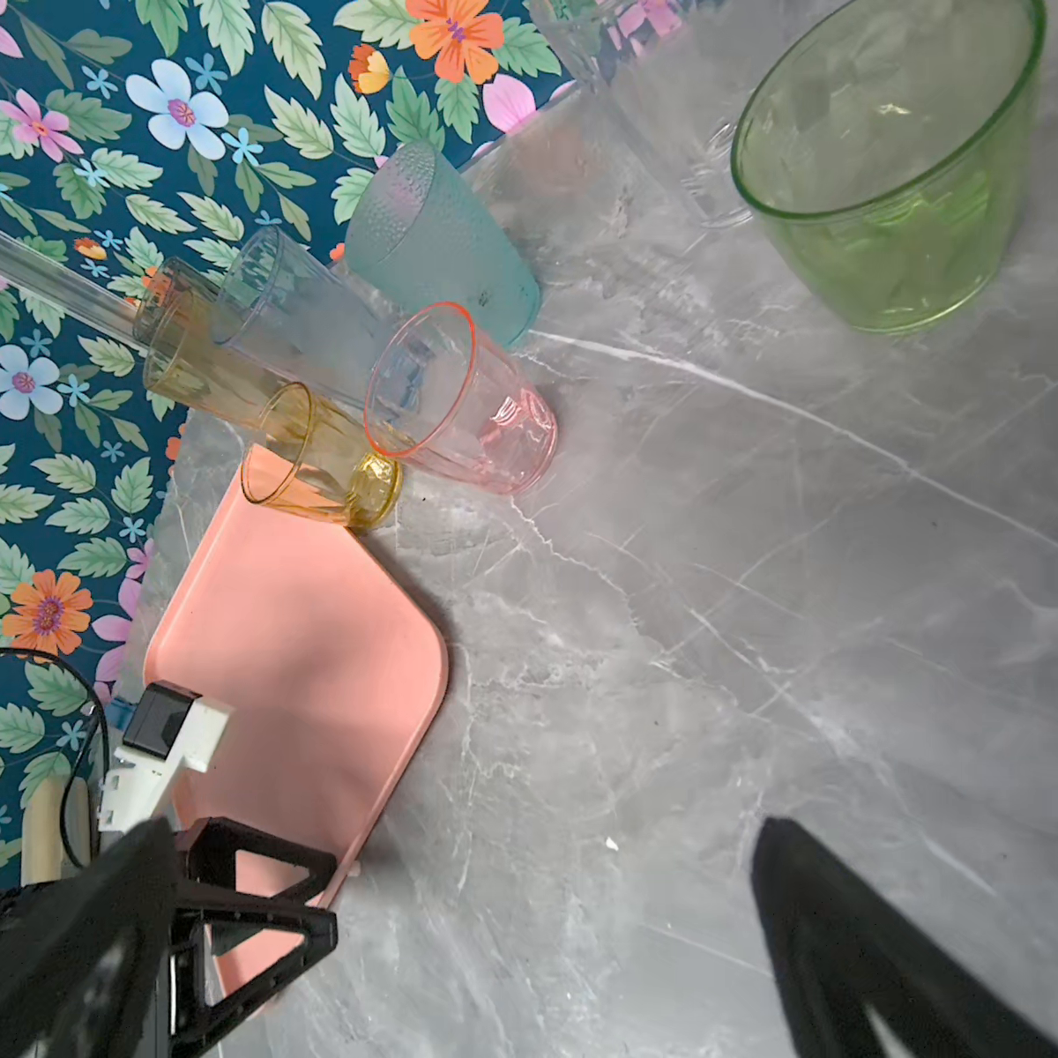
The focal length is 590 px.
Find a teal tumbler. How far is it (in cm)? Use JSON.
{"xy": [430, 248], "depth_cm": 32.9}
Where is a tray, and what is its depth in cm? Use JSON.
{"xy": [289, 629], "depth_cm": 48.4}
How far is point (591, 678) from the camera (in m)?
0.292
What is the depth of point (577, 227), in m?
0.403
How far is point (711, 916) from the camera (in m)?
0.228
